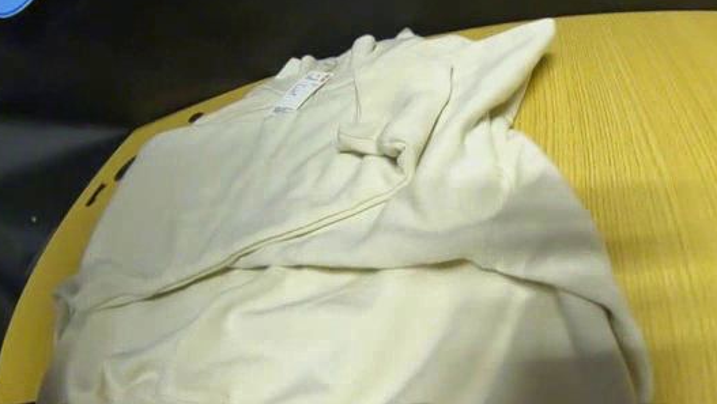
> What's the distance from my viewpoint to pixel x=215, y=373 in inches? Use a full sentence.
The distance between the lens and pixel x=215, y=373 is 8.2 in.
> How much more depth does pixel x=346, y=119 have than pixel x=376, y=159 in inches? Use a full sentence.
Pixel x=346, y=119 sits deeper in the scene than pixel x=376, y=159, by 3.2 in.
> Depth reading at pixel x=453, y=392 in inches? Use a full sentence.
Looking through the camera, pixel x=453, y=392 is about 6.0 in away.
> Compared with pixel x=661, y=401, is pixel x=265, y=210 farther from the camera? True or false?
True
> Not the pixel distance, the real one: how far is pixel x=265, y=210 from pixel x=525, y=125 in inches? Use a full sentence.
Going straight from pixel x=265, y=210 to pixel x=525, y=125 covers 7.5 in.
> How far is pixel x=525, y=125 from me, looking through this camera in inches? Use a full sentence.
Relative to the camera, pixel x=525, y=125 sits at a depth of 10.9 in.
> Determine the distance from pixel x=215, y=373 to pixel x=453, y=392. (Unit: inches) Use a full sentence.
The vector from pixel x=215, y=373 to pixel x=453, y=392 has a length of 5.1 in.
